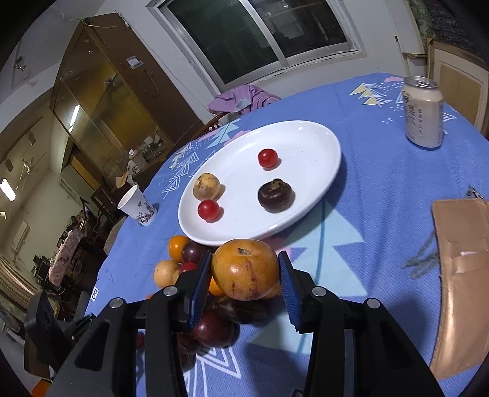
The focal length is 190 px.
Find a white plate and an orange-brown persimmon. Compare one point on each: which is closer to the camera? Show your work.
White plate: pixel (309, 171), depth ≈ 24.1 cm
Orange-brown persimmon: pixel (244, 268), depth ≈ 9.7 cm
Comparison: 9.7 < 24.1
Closer to the camera: orange-brown persimmon
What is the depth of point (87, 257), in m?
2.338
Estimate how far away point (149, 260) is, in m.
0.310
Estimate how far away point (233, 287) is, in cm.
9.7
